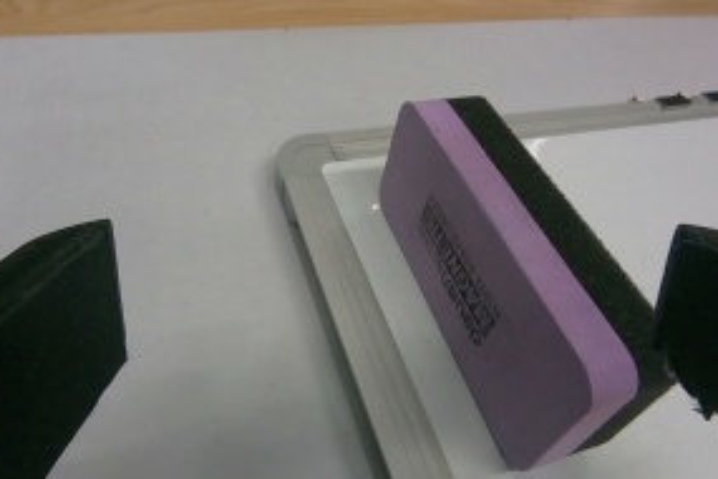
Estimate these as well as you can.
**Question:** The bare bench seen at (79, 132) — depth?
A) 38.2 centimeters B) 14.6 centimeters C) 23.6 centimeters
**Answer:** C) 23.6 centimeters

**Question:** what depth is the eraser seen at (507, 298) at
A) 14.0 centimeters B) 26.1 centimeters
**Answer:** A) 14.0 centimeters

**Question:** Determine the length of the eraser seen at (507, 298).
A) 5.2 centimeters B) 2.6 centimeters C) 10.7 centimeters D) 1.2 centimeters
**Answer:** C) 10.7 centimeters

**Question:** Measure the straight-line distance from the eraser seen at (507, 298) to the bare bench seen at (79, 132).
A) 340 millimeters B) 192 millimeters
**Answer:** B) 192 millimeters

